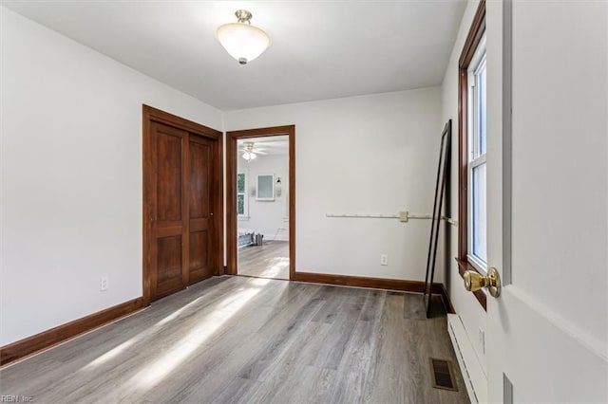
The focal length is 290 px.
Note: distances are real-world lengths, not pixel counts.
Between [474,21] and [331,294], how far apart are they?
9.32 ft

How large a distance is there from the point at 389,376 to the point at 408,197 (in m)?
2.20

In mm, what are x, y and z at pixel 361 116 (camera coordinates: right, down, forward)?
(732, -1095, 3758)

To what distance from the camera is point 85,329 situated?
2.48m

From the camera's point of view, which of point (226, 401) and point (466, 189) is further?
point (466, 189)

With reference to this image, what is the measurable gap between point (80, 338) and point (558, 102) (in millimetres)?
3189

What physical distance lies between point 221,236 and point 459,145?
3310 mm

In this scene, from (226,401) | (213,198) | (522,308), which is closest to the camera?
(522,308)

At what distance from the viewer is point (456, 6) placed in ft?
6.59

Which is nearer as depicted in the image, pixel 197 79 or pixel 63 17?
pixel 63 17

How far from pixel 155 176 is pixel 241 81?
1426 mm

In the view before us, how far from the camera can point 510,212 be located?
66 centimetres

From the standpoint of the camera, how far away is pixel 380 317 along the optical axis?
277 cm

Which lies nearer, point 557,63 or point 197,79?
point 557,63

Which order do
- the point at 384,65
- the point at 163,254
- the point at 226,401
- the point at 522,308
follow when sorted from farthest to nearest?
1. the point at 163,254
2. the point at 384,65
3. the point at 226,401
4. the point at 522,308

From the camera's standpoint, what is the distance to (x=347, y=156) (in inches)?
150

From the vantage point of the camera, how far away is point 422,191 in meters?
3.53

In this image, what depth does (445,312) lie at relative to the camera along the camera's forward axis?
2863 mm

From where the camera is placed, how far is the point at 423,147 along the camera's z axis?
3.53m

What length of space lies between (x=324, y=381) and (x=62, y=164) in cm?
253

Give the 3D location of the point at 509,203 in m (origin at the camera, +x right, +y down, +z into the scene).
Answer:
(0.47, 0.00, 0.67)

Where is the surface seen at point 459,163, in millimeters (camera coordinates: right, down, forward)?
(1223, -303, 2322)

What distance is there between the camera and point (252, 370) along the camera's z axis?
75.4 inches
